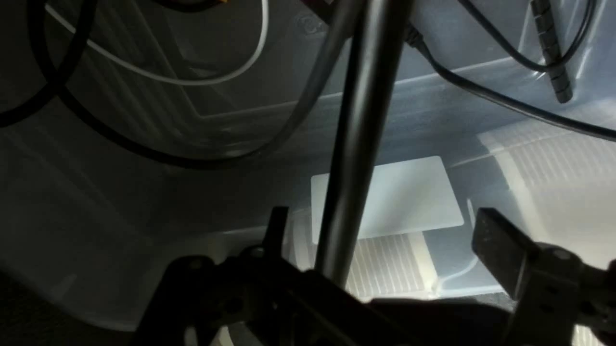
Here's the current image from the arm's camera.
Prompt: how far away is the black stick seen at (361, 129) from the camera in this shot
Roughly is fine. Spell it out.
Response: Thirteen centimetres

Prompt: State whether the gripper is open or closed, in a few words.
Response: The gripper is open

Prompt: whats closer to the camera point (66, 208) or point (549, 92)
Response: Point (66, 208)

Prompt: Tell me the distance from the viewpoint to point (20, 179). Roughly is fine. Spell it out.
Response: Eighteen centimetres

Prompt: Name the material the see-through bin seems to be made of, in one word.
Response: Plastic

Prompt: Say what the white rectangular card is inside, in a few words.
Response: A clear plastic bin

